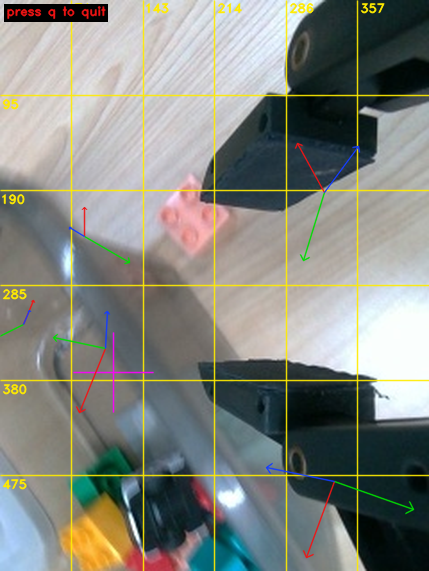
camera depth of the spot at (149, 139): 24 centimetres
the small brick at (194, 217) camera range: 21 centimetres
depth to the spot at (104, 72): 25 centimetres
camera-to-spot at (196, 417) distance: 11 centimetres
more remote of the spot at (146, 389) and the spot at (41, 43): the spot at (41, 43)
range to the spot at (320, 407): 7 centimetres
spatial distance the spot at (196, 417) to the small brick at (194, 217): 13 centimetres
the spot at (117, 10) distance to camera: 24 centimetres
